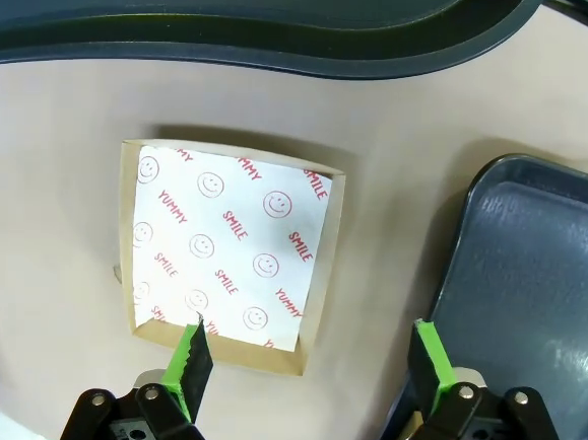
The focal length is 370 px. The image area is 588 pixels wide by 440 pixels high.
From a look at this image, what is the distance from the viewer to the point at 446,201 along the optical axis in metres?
0.216

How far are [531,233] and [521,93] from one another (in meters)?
0.091

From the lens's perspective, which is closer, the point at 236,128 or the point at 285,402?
the point at 236,128

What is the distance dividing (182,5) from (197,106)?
0.068 meters

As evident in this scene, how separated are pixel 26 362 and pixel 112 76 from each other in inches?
13.84

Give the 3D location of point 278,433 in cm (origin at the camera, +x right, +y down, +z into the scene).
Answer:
(-1.5, 19.9, 30.4)

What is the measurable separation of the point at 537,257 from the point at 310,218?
15.9cm

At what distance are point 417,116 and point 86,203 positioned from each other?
239 millimetres

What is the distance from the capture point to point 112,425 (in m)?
0.081

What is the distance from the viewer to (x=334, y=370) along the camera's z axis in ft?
0.882

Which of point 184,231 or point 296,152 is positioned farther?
point 184,231

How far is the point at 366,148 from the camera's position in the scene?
8.36 inches

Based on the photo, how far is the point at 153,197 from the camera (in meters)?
0.234

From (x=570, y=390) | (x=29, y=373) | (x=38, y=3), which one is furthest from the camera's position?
(x=29, y=373)

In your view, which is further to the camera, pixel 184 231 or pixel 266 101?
pixel 184 231

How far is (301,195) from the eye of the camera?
0.739 ft

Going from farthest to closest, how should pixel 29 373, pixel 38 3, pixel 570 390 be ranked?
1. pixel 29 373
2. pixel 570 390
3. pixel 38 3

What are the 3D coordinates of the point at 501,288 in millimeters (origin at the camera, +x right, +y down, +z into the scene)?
(142, 46, 223)

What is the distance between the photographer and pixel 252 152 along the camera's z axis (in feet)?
0.659

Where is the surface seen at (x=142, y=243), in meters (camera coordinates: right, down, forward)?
(-0.103, 0.016, 0.237)

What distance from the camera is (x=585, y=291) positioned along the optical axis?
21.5cm

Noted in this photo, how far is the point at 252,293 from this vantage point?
0.834 ft

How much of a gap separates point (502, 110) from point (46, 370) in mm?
496
